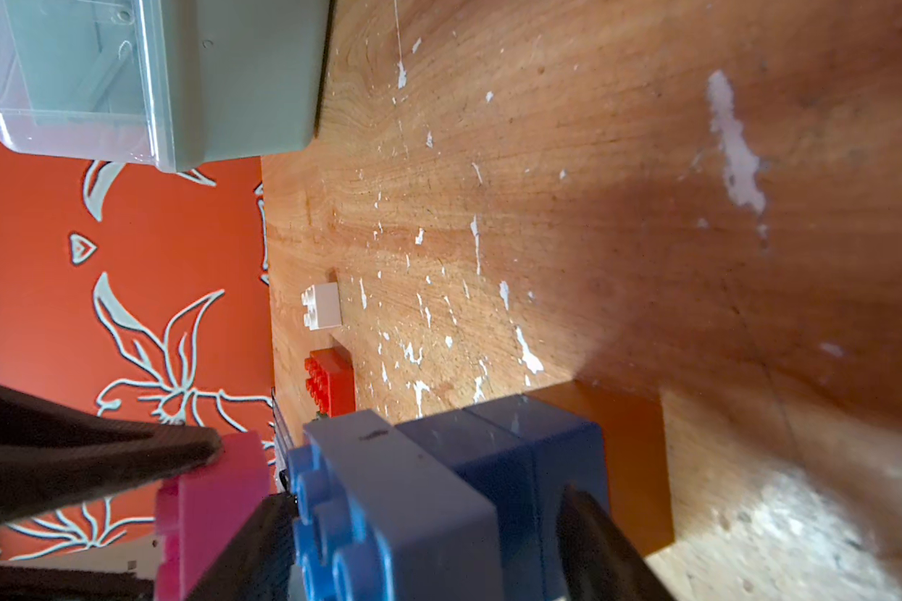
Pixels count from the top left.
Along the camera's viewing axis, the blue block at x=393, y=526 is 8cm out.
